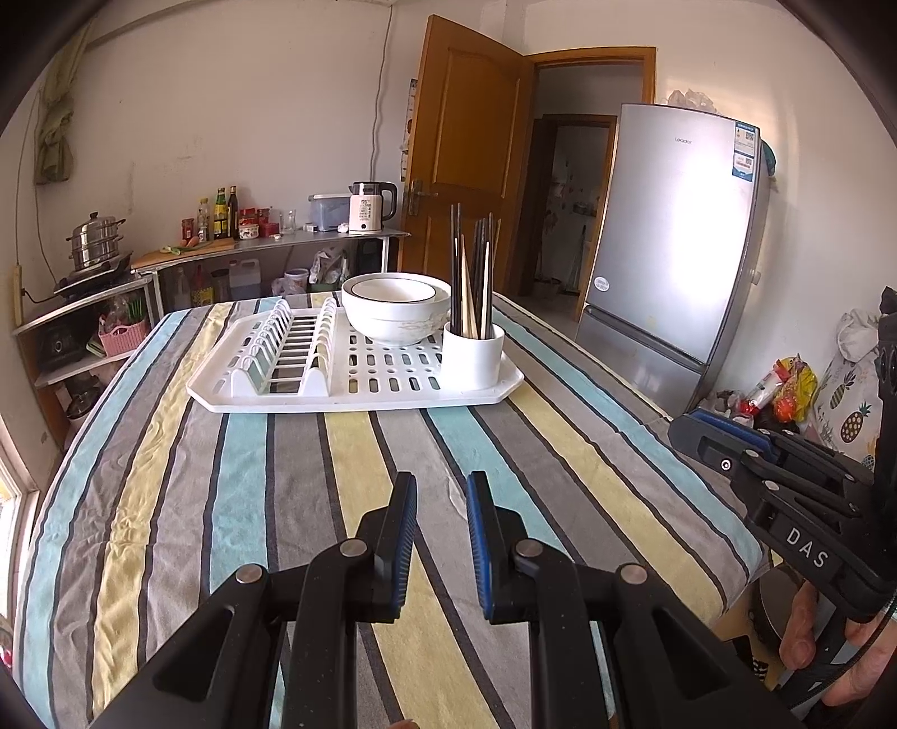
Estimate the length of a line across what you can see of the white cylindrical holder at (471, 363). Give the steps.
Physical span ~ 6.4 cm
Opposite edges: (442, 354), (500, 360)
Span in the image = sqrt((500 - 442)**2 + (360 - 354)**2) = 58 px
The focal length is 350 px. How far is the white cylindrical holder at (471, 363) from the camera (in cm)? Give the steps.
Distance = focal length * physical span / span in the image = 350 * 6.4 / 58 = 38.6 cm
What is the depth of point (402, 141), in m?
1.575
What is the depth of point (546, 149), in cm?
271.4
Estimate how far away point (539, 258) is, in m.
3.441
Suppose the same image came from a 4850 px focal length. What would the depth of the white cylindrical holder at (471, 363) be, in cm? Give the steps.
Distance = focal length * physical span / span in the image = 4850 * 6.4 / 58 = 535.2 cm
